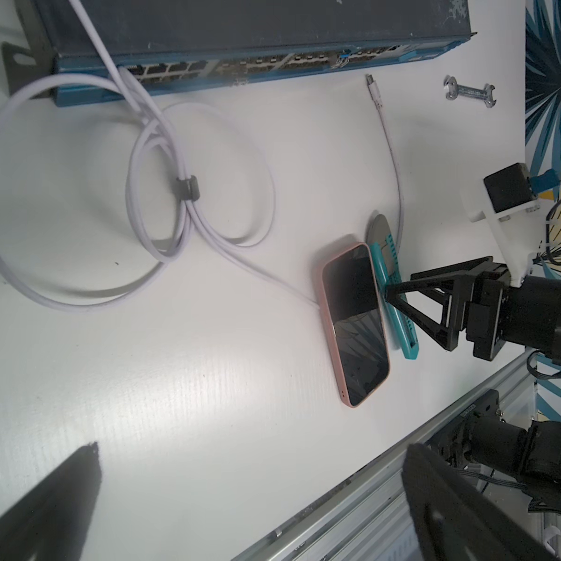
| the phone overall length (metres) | 0.145 |
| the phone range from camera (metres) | 0.305 |
